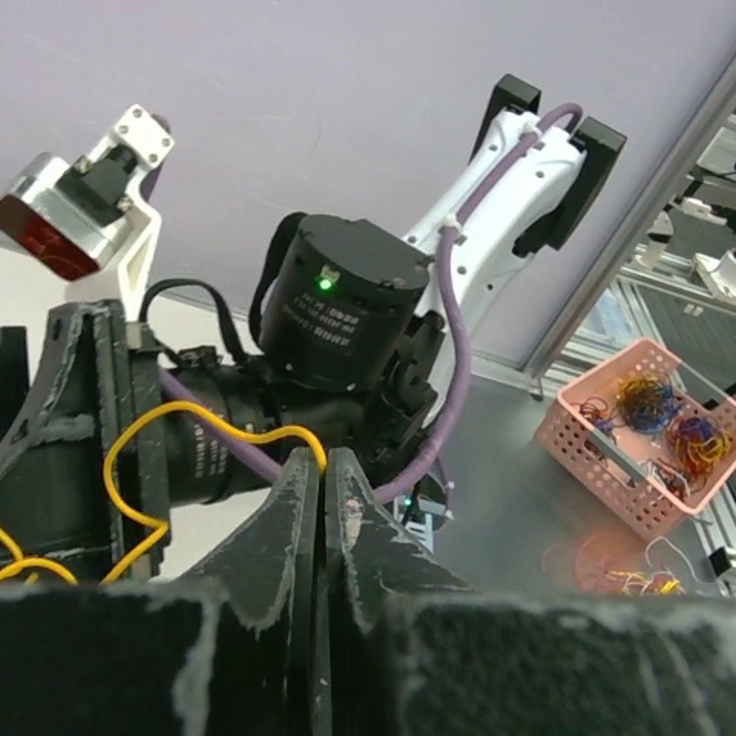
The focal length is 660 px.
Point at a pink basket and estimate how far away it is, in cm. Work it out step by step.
Pixel: (611, 471)
Edges: (582, 375), (715, 490)
Span in the image = sqrt((715 - 582)^2 + (490 - 375)^2) = 176 px
Real span: about 21.7 cm
Depth = focal length * real span / span in the image = 660 * 21.7 / 176 = 81.4 cm
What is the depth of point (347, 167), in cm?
82.3
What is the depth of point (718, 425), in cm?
93.4
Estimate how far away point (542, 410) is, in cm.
94.5
